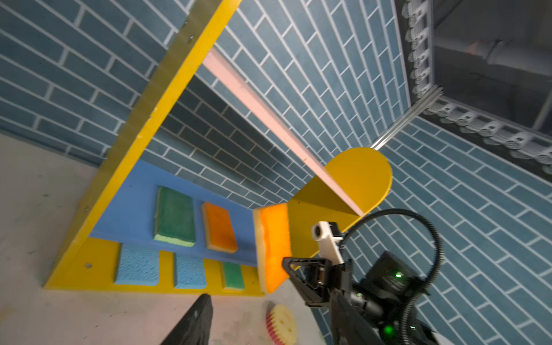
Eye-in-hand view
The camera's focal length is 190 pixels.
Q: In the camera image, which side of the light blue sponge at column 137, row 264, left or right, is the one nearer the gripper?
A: right
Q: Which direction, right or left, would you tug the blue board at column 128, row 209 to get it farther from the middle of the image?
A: left
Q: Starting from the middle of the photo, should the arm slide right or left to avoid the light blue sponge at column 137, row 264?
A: right
